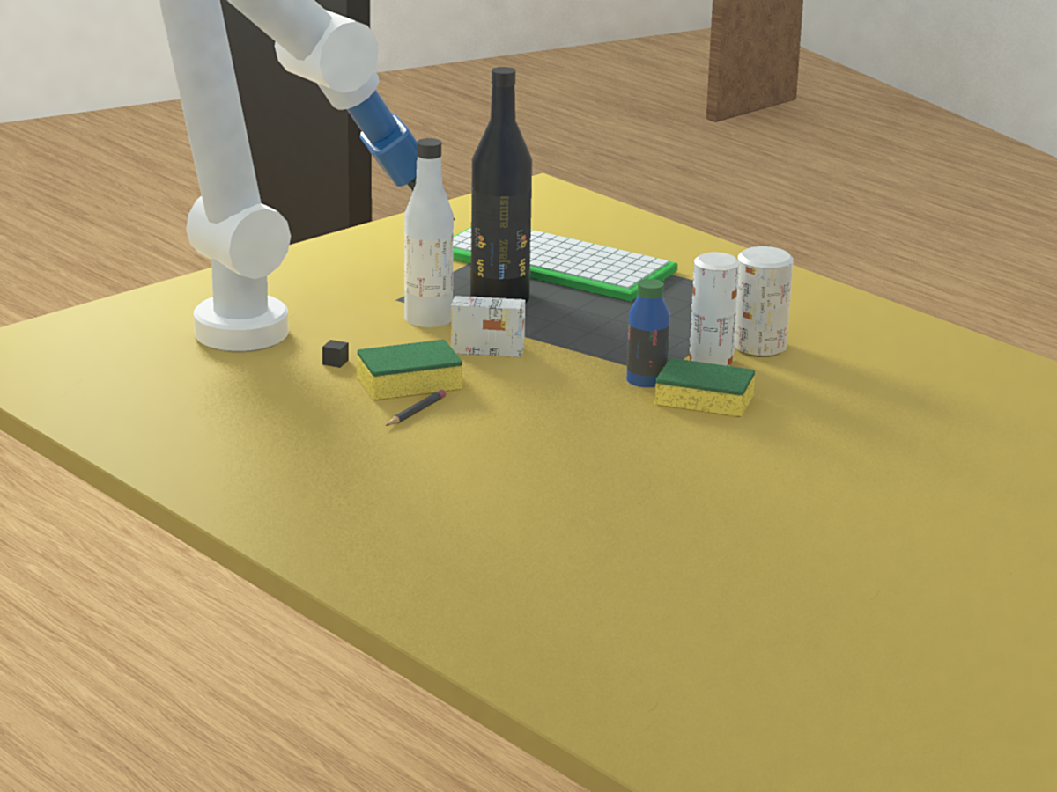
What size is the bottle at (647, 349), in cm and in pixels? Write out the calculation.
True size ≈ 13.0 cm
Edges: (646, 387), (651, 279)
Size in pixels = √((651 - 646)² + (387 - 279)²) = 108 px
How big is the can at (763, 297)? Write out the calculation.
True size ≈ 13.3 cm
Edges: (761, 357), (766, 247)
Size in pixels = √((766 - 761)² + (357 - 247)²) = 110 px
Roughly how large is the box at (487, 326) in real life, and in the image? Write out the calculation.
True size ≈ 8.7 cm
Edges: (451, 324), (523, 328)
Size in pixels = √((523 - 451)² + (328 - 324)²) = 72 px
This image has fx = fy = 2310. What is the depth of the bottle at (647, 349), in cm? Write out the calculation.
Depth = focal length · true size / size in pixels = 2310 · 13.0 / 108 = 278.1 cm
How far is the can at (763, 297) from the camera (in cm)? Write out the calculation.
Depth = focal length · true size / size in pixels = 2310 · 13.3 / 110 = 279.3 cm
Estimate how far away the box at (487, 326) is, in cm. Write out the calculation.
Depth = focal length · true size / size in pixels = 2310 · 8.7 / 72 = 279.1 cm
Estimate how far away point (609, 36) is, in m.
6.874
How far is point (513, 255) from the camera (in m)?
2.905
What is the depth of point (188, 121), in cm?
268.4
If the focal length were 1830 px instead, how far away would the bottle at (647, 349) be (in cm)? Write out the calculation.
Depth = focal length · true size / size in pixels = 1830 · 13.0 / 108 = 220.3 cm
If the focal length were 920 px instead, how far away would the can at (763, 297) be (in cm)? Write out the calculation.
Depth = focal length · true size / size in pixels = 920 · 13.3 / 110 = 111.2 cm
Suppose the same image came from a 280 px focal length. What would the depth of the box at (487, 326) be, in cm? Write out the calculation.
Depth = focal length · true size / size in pixels = 280 · 8.7 / 72 = 33.8 cm
